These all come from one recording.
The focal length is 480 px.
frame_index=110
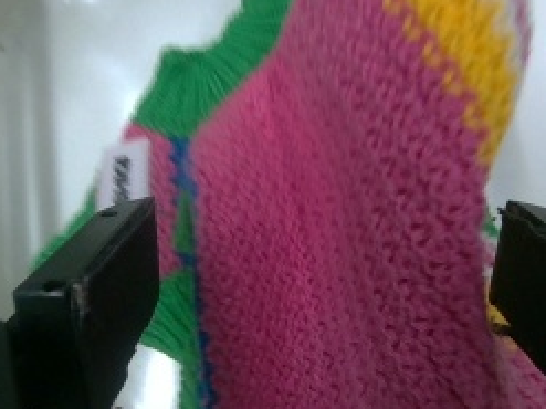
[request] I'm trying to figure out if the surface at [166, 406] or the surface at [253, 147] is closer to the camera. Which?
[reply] The surface at [253, 147].
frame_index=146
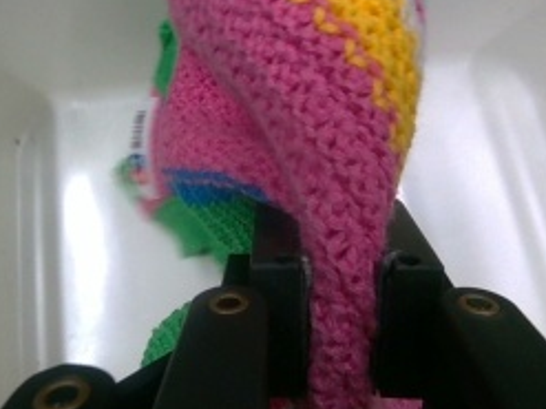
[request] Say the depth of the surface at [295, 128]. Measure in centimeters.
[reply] Approx. 8.2 centimetres.
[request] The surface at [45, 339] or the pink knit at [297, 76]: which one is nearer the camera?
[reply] The pink knit at [297, 76].
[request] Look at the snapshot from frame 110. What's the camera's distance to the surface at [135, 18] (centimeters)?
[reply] Approx. 17.3 centimetres.
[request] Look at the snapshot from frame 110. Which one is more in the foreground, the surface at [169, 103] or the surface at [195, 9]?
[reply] The surface at [169, 103].
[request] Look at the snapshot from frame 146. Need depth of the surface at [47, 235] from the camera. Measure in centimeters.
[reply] Approx. 20.8 centimetres.
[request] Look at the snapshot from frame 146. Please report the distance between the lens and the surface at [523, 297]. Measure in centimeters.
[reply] Approx. 20.9 centimetres.
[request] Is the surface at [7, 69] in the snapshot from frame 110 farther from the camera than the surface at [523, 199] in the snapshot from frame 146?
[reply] No.
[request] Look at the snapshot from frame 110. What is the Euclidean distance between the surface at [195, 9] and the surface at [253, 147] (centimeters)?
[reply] Approx. 8.4 centimetres.
